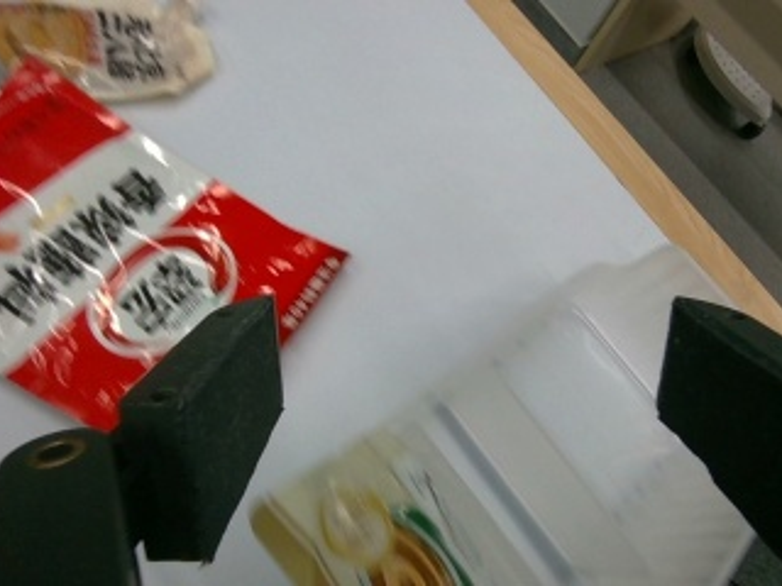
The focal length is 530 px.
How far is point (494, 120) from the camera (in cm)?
44.8
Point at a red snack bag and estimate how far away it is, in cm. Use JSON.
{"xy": [81, 242], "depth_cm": 28.7}
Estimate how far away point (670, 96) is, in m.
1.690
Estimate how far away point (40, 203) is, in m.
0.281
